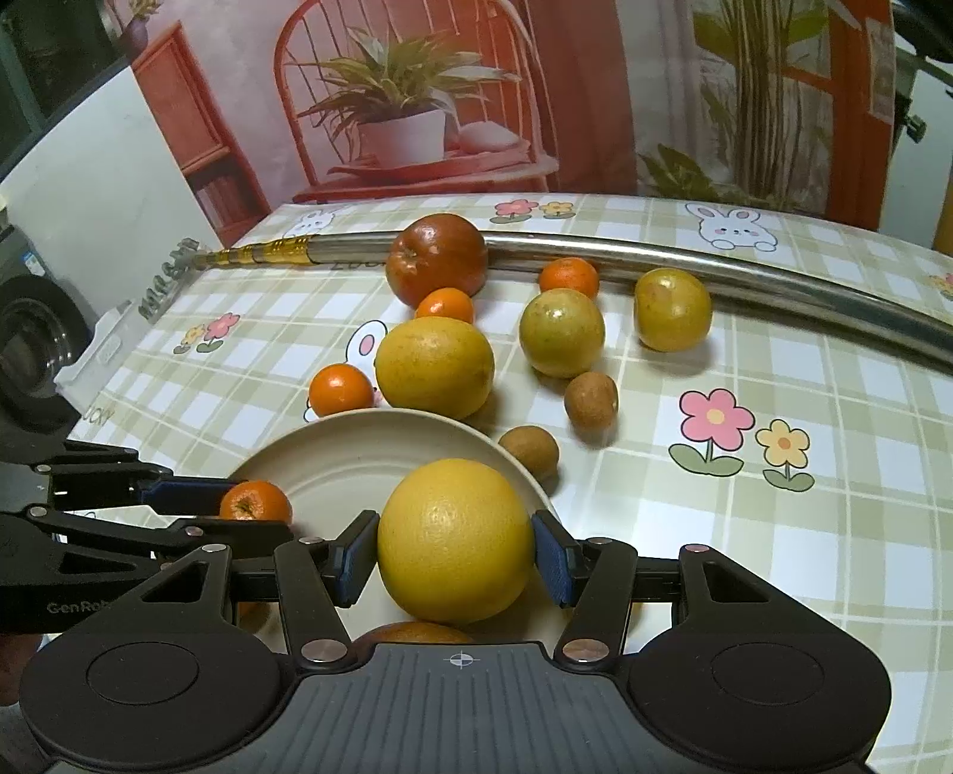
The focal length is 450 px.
> Ignore everything else; how wide is the large yellow citrus near (457, 539)? No need to be exact. Say it as you would aloud.
Five centimetres.
> I want to know how far the large yellow citrus near (457, 539) is from the camera. No need to be exact. Say it as you would aloud.
Twelve centimetres.
